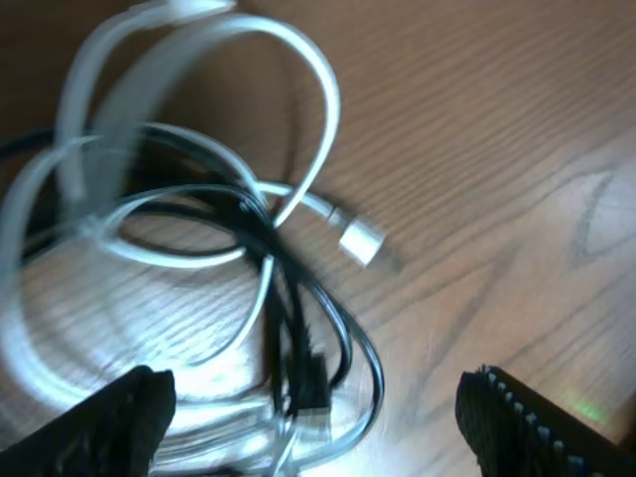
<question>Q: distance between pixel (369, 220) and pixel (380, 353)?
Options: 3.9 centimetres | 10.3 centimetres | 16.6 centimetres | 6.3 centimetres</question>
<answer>6.3 centimetres</answer>
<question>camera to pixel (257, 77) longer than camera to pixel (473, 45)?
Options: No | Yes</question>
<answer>No</answer>
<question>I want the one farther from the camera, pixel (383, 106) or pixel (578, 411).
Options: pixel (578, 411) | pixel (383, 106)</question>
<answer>pixel (578, 411)</answer>
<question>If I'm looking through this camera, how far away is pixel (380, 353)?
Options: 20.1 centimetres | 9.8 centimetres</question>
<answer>20.1 centimetres</answer>
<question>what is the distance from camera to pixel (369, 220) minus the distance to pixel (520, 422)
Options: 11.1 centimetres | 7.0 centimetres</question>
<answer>11.1 centimetres</answer>
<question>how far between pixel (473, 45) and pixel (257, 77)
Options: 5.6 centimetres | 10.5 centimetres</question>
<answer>10.5 centimetres</answer>
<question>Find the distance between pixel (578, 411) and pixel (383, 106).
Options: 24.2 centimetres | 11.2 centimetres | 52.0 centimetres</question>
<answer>24.2 centimetres</answer>
